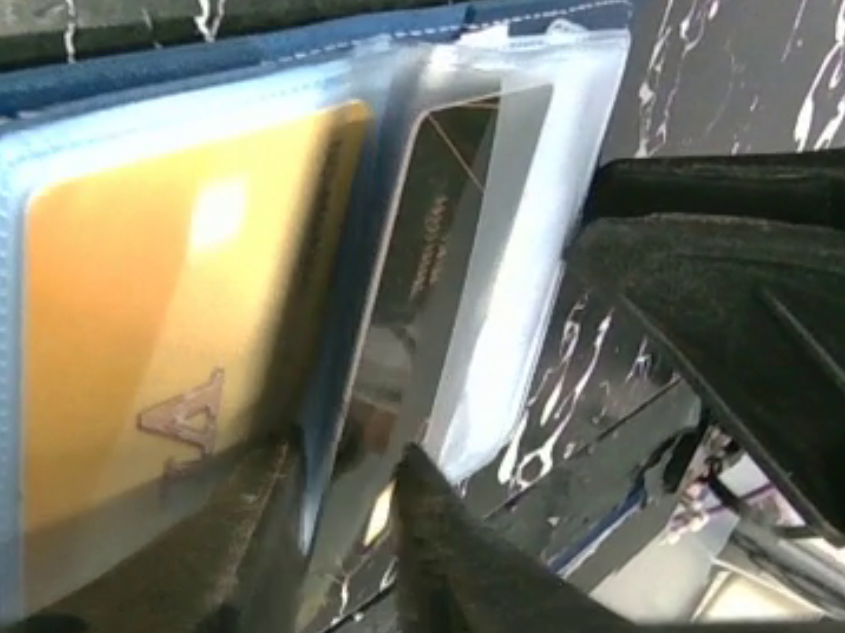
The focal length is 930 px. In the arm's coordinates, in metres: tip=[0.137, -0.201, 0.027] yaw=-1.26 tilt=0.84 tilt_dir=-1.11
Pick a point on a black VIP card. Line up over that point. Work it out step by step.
Black VIP card: at (433, 249)
Going straight down, the gripper lands at: (342, 452)
Error right in the image: about 0.022 m
Error up in the image: about 0.028 m
Image right, in the arm's axes = (cos(yaw), sin(yaw)) = (cos(-1.26), sin(-1.26)) = (0.306, -0.952)
Image up, in the arm's axes = (-sin(yaw), cos(yaw)) = (0.952, 0.306)
Move = error right * image right + error up * image up = 0.022 * (0.306, -0.952) + 0.028 * (0.952, 0.306) = (0.033, -0.012) m
New position = tip + move = (0.137, -0.201) + (0.033, -0.012) = (0.170, -0.213) m
Distance to move = sqrt(0.033^2 + (-0.012)^2) = 0.035 m
Lined up already (within 0.02 m)? 0.035 >= 0.02, so no
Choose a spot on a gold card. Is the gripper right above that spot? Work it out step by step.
Gold card: at (159, 315)
Going straight down, the gripper lands at: (342, 452)
Error right in the image: about -0.026 m
Error up in the image: about 0.044 m
Image right, in the arm's axes = (cos(yaw), sin(yaw)) = (cos(-1.26), sin(-1.26)) = (0.306, -0.952)
Image up, in the arm's axes = (-sin(yaw), cos(yaw)) = (0.952, 0.306)
Move = error right * image right + error up * image up = -0.026 * (0.306, -0.952) + 0.044 * (0.952, 0.306) = (0.034, 0.038) m
New position = tip + move = (0.137, -0.201) + (0.034, 0.038) = (0.171, -0.163) m
Distance to move = sqrt(0.034^2 + 0.038^2) = 0.051 m
Lined up (within 0.02 m)? 0.051 >= 0.02, so no
